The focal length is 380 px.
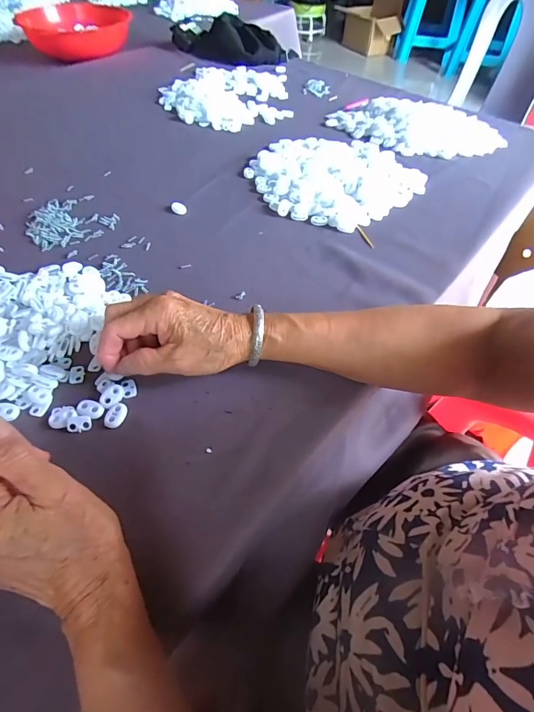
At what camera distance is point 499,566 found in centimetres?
18.6

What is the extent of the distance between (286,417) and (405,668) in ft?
0.596

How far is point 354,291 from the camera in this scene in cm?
44.1

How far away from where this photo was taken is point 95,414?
0.324 meters

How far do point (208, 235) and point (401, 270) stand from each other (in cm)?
24.1

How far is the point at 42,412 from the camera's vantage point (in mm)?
325

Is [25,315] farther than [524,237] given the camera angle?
No

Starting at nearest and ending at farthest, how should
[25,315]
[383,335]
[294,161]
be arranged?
[383,335], [25,315], [294,161]

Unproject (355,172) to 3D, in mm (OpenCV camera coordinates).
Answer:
(131, -270, 573)

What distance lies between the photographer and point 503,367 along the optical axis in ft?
0.989

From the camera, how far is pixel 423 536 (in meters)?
0.258

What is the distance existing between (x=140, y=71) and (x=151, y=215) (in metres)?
0.526

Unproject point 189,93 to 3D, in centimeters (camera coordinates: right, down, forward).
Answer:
(-14.2, -48.0, 71.9)

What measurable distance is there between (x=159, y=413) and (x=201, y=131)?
55.8 cm

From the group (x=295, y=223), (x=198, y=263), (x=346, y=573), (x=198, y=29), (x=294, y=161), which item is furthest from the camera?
(x=198, y=29)

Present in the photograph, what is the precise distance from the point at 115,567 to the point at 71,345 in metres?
0.224

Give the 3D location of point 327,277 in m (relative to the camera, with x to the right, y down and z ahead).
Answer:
(0.071, -0.091, 0.451)

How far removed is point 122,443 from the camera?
1.015ft

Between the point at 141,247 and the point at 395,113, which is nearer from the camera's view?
the point at 141,247

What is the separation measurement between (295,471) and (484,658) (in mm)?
166

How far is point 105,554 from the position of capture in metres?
0.215

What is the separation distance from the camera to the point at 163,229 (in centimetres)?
49.2

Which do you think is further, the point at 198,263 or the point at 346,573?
the point at 198,263
